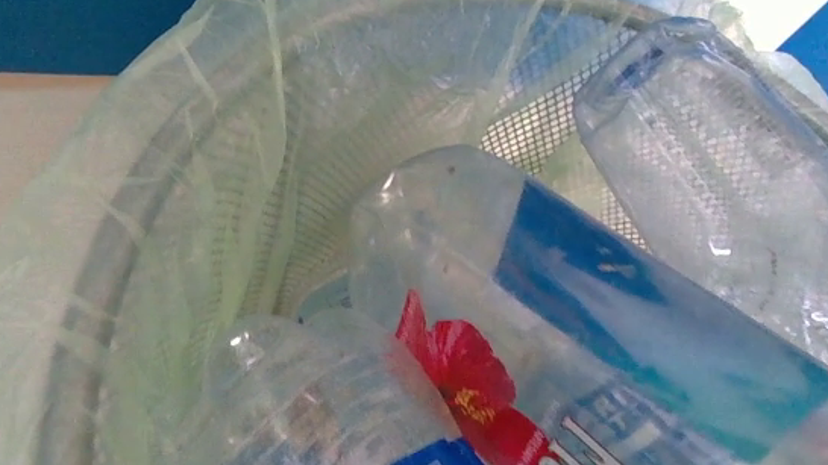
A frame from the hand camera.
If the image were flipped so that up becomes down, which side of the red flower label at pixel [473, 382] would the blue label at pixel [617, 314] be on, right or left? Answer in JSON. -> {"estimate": "right"}
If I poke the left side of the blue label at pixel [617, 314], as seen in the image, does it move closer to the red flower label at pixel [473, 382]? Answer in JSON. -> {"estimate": "no"}
